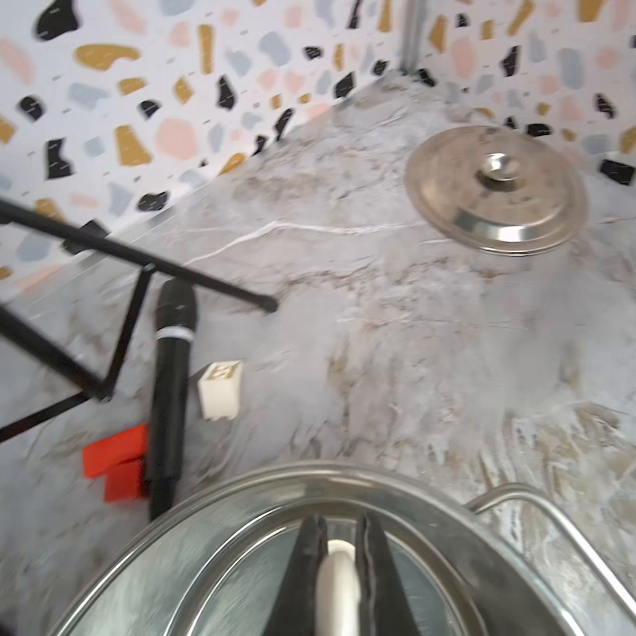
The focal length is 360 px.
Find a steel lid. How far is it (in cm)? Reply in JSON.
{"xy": [496, 188], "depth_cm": 51.2}
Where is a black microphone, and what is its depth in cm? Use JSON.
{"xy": [178, 310], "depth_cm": 38.0}
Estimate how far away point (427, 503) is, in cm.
17.5
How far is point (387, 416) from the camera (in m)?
0.37
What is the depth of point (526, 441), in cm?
35.9
